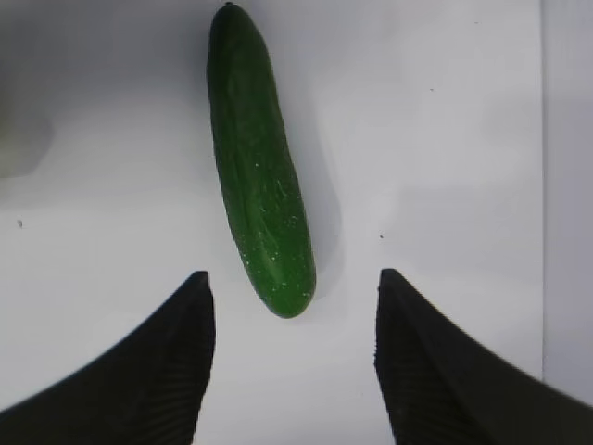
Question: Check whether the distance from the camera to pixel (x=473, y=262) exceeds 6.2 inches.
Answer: Yes

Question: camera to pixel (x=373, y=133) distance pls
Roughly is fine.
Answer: 12 inches

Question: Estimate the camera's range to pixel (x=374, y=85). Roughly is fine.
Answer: 12 inches

